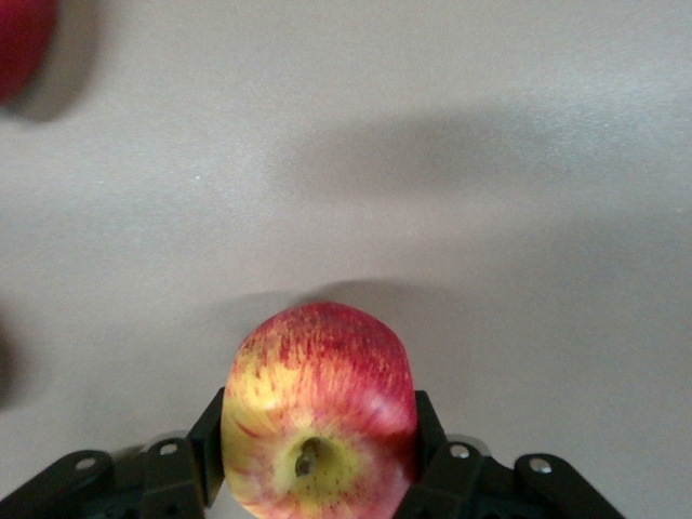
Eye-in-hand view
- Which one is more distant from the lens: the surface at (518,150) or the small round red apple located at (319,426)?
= surface at (518,150)
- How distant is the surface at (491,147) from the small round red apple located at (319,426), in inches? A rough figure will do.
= 5
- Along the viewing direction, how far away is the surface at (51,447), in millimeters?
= 211
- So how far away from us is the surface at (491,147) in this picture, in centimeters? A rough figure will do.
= 18
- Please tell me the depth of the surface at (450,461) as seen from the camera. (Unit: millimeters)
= 109
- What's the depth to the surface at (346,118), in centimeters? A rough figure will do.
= 17
